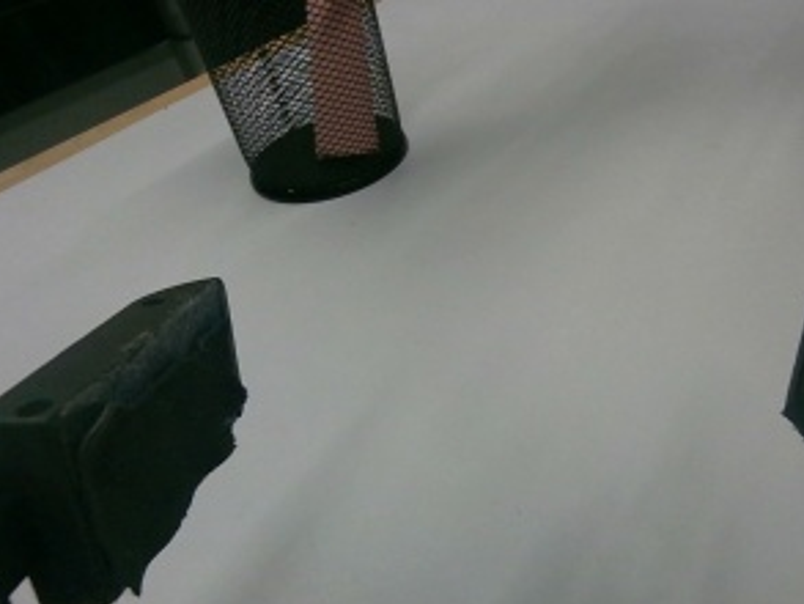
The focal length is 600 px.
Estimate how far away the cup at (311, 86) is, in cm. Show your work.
Physical span ~ 7.8 cm
Edge pixels: (223, 107), (389, 69)
Span in pixels = sqrt((389 - 223)**2 + (107 - 69)**2) = 170 px
Distance from the camera = focal length * physical span / span in pixels = 600 * 7.8 / 170 = 27.5 cm
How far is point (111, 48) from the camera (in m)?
1.606
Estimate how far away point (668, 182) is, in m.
0.252
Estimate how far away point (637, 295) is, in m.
0.203
